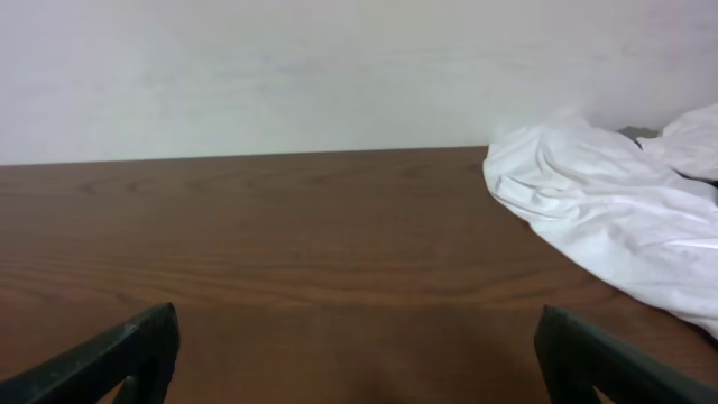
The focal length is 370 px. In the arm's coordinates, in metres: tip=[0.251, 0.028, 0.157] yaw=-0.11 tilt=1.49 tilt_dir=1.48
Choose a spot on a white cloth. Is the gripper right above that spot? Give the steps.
White cloth: pixel (626, 217)
Going straight down, the gripper lands: below the image
Error right in the image ≈ 0.240 m
Error up in the image ≈ 0.227 m
Image right, in the arm's axes = (cos(yaw), sin(yaw)) = (cos(-0.11), sin(-0.11)) = (0.994, -0.110)
Image up, in the arm's axes = (-sin(yaw), cos(yaw)) = (0.110, 0.994)
Move = error right * image right + error up * image up = 0.240 * (0.994, -0.110) + 0.227 * (0.110, 0.994) = (0.264, 0.199) m
Target = tip + move = (0.251, 0.028) + (0.264, 0.199) = (0.515, 0.227) m
Distance to move = sqrt(0.264^2 + 0.199^2) = 0.331 m
Lined up (within 0.02 m)? 0.331 >= 0.02, so no
